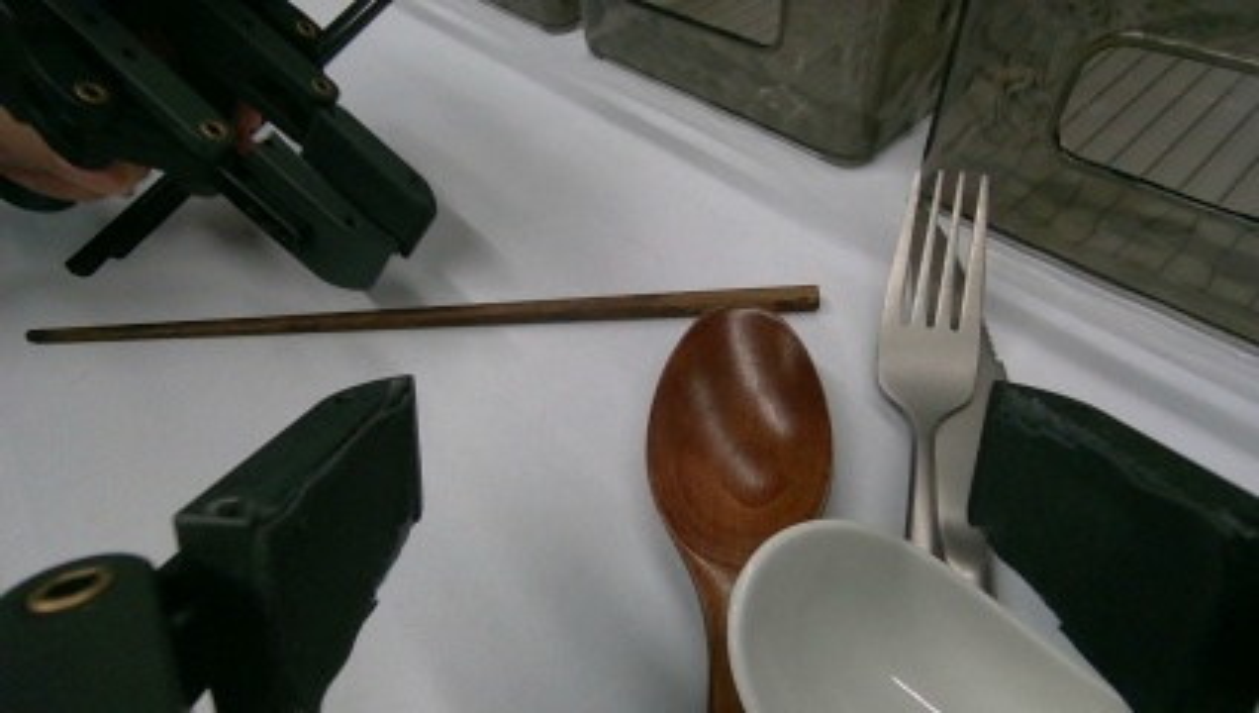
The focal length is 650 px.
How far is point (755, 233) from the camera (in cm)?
20.2
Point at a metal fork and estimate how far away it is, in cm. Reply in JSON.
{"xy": [927, 349], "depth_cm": 15.8}
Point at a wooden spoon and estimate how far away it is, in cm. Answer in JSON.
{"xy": [740, 432], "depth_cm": 14.1}
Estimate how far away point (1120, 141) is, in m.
0.208
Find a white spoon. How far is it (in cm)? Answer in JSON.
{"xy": [904, 631], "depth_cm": 10.7}
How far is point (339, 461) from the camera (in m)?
0.064
